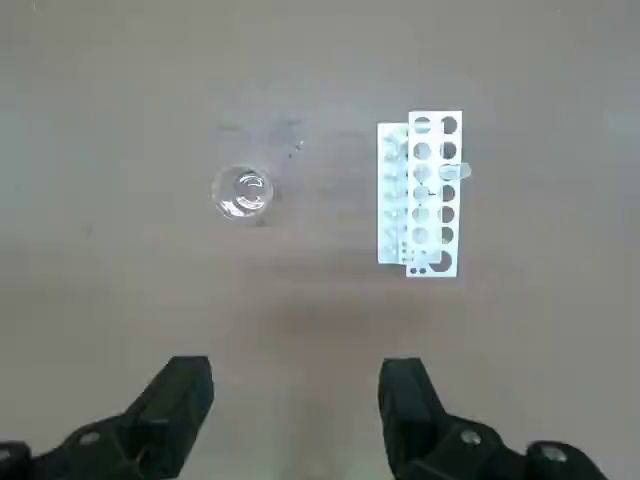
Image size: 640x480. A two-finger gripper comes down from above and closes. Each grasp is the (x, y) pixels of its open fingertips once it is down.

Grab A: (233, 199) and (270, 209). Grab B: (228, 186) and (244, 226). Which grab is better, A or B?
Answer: B

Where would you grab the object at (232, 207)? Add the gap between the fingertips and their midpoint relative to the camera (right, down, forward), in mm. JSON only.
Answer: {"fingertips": [[244, 186], [258, 222]], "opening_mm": 61, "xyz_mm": [-113, -62, 612]}

